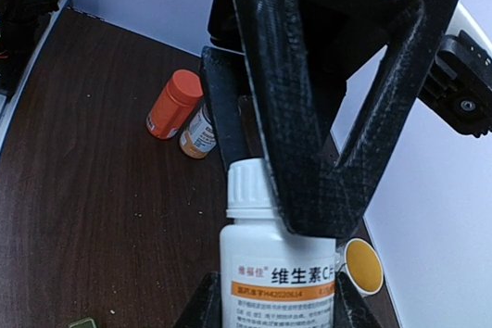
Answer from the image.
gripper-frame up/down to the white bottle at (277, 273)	up by 3cm
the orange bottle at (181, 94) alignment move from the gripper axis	left by 13cm, down by 5cm
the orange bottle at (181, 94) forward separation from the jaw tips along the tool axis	33cm
